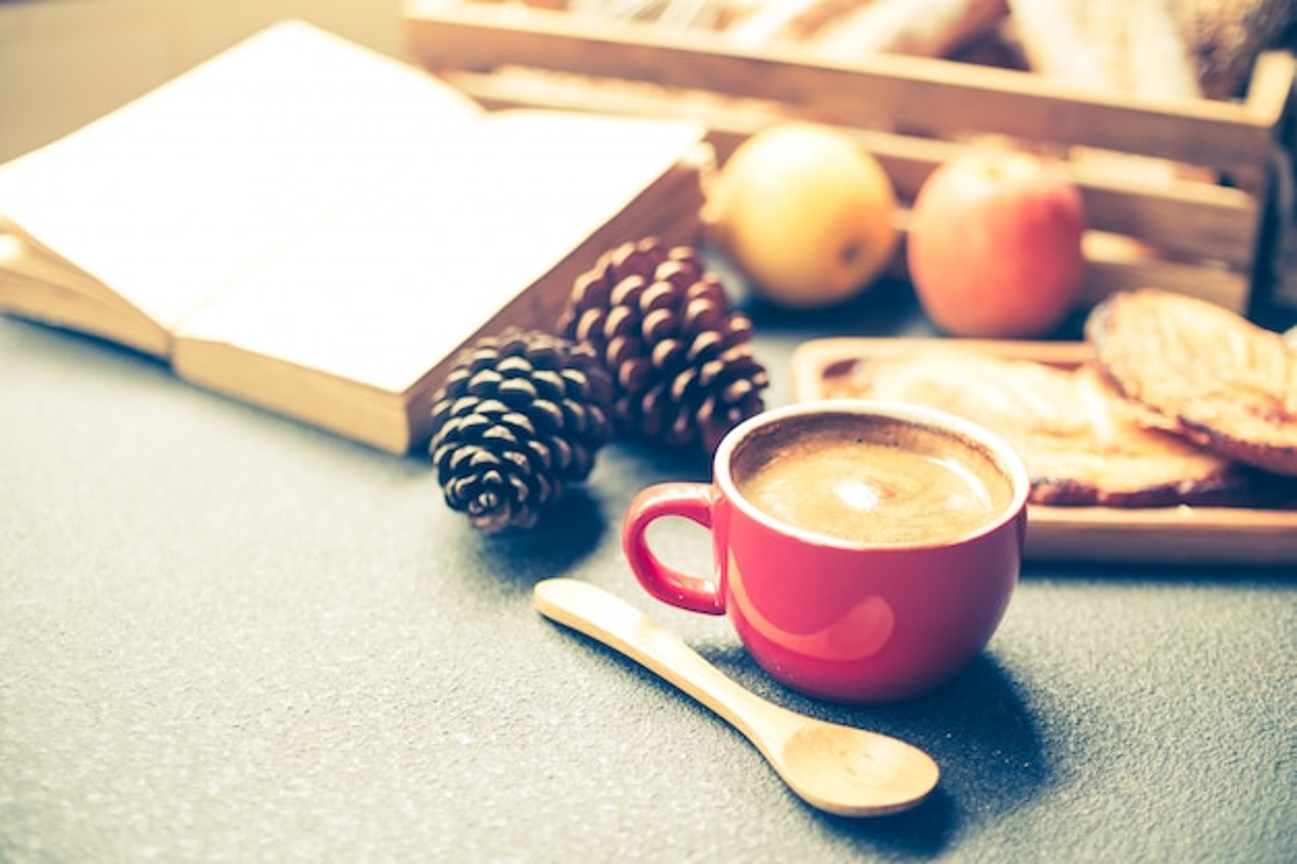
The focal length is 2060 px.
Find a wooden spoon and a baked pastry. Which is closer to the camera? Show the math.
Wooden spoon: at (759, 720), depth ≈ 57.0 cm
Baked pastry: at (1059, 429), depth ≈ 66.8 cm
Comparison: 57.0 < 66.8
Answer: wooden spoon
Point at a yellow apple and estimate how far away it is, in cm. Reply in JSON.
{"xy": [802, 214], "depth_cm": 78.7}
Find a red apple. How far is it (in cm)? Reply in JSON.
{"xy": [997, 245], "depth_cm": 76.2}
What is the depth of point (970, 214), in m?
0.767
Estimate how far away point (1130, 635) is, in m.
0.619
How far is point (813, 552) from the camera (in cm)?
55.3
